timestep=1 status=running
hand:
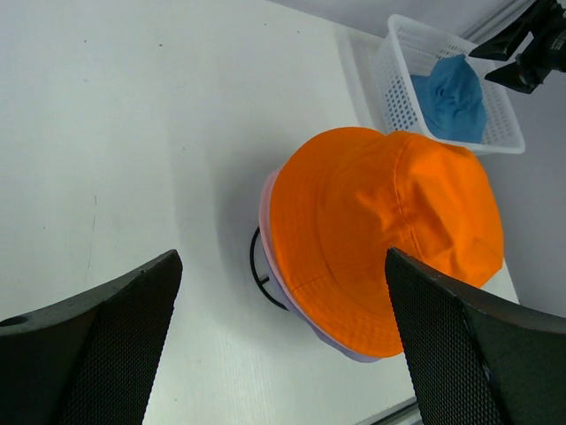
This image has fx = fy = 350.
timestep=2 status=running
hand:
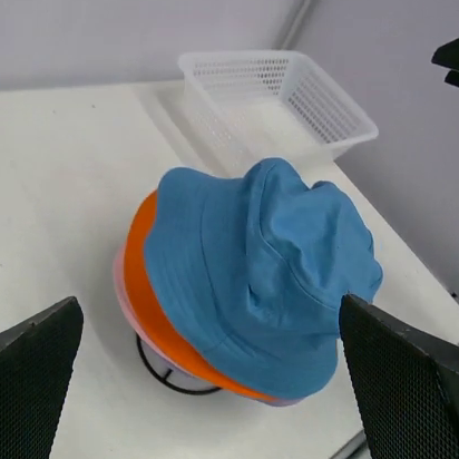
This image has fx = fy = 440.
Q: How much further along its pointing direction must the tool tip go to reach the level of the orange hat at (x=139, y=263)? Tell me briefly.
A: 15.1cm from the fingertips.
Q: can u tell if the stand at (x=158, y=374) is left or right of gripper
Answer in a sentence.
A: I'm going with left.
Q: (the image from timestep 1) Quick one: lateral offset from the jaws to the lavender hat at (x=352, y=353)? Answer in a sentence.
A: It comes to 7.0cm right.
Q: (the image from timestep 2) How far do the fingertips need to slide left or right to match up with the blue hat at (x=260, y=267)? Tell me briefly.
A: Approximately 4.0cm right.
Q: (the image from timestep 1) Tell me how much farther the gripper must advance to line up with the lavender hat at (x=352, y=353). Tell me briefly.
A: 2.3cm more.
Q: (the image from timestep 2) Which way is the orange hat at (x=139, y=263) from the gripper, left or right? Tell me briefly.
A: Left, I think.
